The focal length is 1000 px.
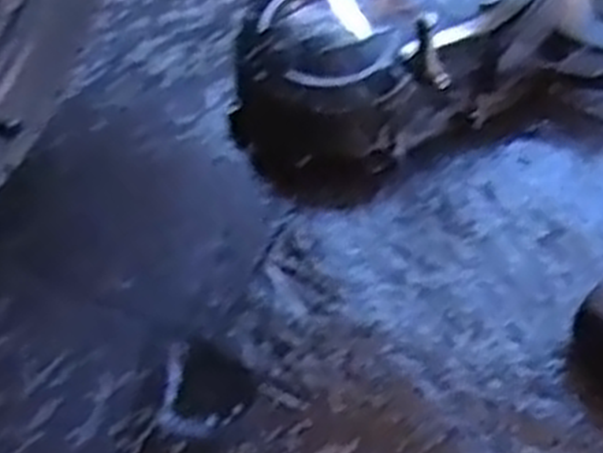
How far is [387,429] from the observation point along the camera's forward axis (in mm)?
647

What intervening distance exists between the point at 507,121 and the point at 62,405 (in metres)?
0.377

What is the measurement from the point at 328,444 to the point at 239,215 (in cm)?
18.2

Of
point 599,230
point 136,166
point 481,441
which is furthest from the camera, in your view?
point 136,166

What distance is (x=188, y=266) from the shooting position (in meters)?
0.718

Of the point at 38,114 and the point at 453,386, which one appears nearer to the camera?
the point at 453,386

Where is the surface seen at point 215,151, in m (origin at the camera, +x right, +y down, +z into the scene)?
(-0.063, -0.056, 0.764)

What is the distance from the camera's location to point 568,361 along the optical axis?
2.121ft

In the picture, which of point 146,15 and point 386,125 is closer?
point 386,125

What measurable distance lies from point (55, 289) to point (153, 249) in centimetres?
7.1

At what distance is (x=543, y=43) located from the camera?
0.715 m

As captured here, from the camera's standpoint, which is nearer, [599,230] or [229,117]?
[599,230]

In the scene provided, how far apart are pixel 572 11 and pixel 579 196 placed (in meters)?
0.136

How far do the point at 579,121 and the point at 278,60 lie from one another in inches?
9.22

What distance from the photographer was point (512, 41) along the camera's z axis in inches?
28.08

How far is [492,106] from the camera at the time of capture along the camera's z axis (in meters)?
0.742

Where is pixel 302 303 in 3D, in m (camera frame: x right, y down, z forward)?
(0.002, 0.053, 0.698)

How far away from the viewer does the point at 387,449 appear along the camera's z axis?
639 mm

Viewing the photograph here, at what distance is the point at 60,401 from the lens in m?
0.677

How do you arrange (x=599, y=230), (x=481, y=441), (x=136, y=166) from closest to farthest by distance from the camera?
1. (x=481, y=441)
2. (x=599, y=230)
3. (x=136, y=166)

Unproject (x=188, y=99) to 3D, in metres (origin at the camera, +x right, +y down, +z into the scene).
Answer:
(-0.086, -0.098, 0.791)

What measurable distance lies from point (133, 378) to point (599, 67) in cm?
39.8

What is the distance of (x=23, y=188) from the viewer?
75.7 cm
